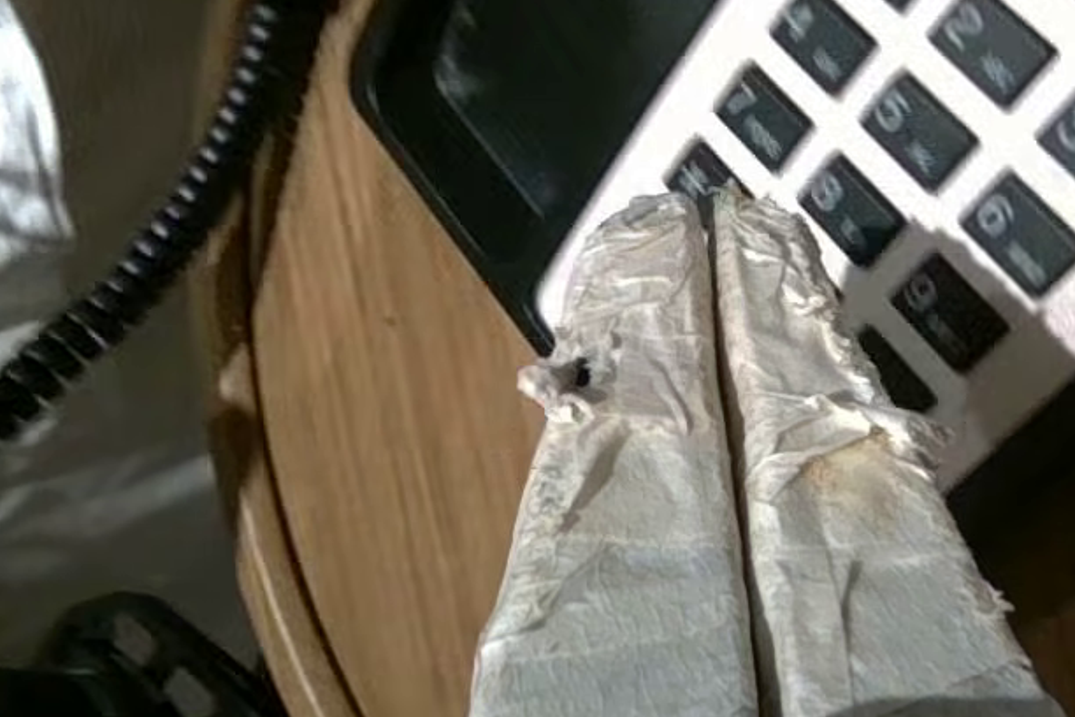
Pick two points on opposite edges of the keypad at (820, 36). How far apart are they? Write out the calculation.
Real size ≈ 1.4 cm
Edge pixels: (789, 5), (855, 71)
Size in pixels = √((855 − 789)² + (71 − 5)²) = 93 px
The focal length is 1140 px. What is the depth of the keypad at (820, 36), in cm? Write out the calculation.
Distance from the camera = focal length × real size ÷ size in pixels = 1140 × 1.4 ÷ 93 = 17.2 cm
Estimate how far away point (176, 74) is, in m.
0.513
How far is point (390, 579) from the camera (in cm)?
28.8
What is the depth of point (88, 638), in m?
0.559
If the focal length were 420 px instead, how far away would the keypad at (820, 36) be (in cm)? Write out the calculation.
Distance from the camera = focal length × real size ÷ size in pixels = 420 × 1.4 ÷ 93 = 6.3 cm
